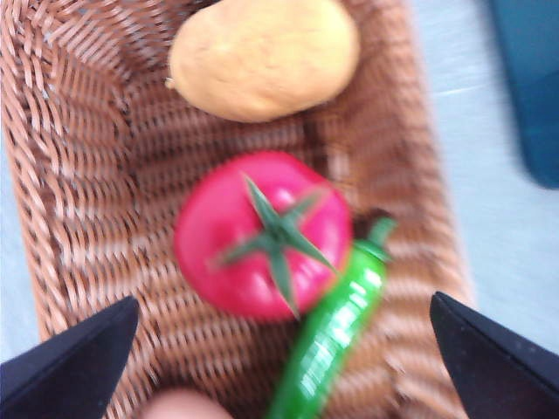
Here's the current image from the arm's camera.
Which one, the basket weave or the yellow fruit near (251, 60), is not the leftmost of the two?
[A] the basket weave
[B] the yellow fruit
Answer:
[B] the yellow fruit
To crop this photo so the tomato near (220, 222) is cut out but the basket weave stays in, which side should be trimmed: left or right?
[A] left
[B] right
Answer:
[B] right
